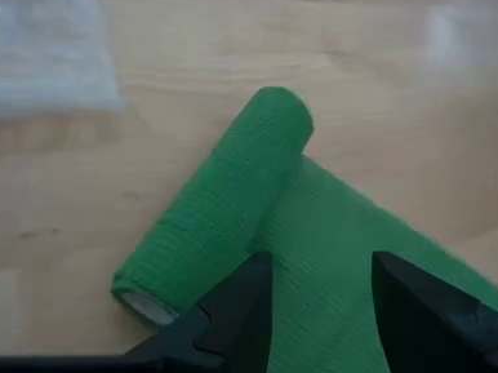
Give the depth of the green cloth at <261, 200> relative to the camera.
About 15.9 centimetres.
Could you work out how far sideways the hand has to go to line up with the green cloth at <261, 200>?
1.8 centimetres left.
